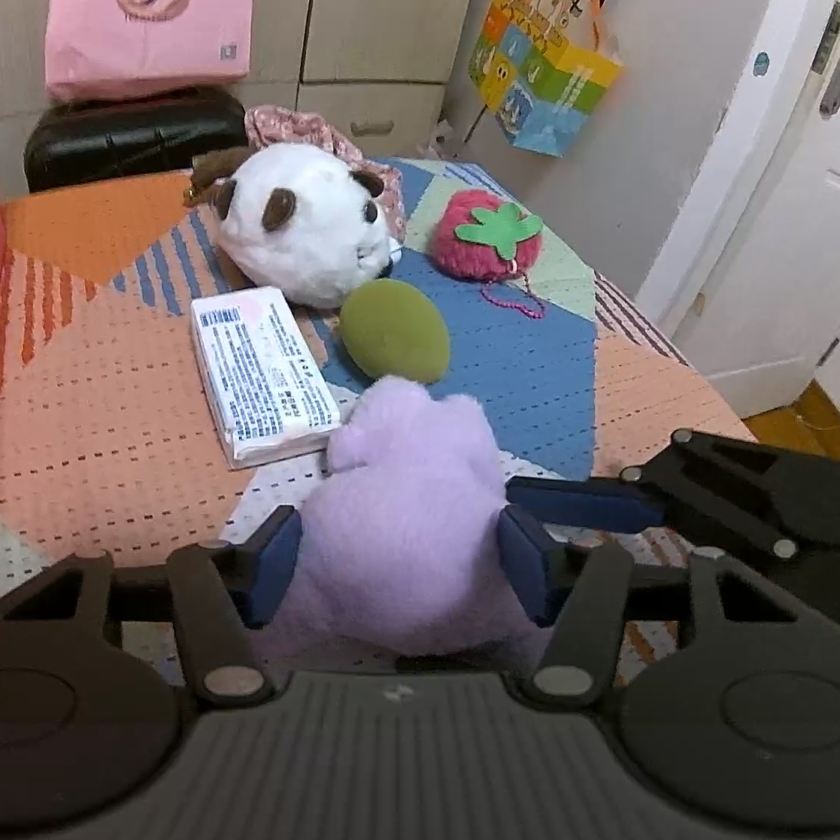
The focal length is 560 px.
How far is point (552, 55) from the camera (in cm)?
69.3
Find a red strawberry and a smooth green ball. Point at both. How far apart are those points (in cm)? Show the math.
Red strawberry: at (488, 235), depth ~ 28.6 cm
Smooth green ball: at (395, 341), depth ~ 21.4 cm
Gap in the image plane ~ 7.9 cm
Depth gap = 28.6 - 21.4 = 7.2 cm
Distance = sqrt(gap in the image plane**2 + depth gap**2) = sqrt(7.9**2 + 7.2**2) = 10.7 cm
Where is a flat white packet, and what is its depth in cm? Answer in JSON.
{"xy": [259, 374], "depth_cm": 20.1}
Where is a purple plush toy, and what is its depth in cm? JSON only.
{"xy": [410, 525], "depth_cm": 14.8}
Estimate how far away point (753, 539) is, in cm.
13.8
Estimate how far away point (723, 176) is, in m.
0.66
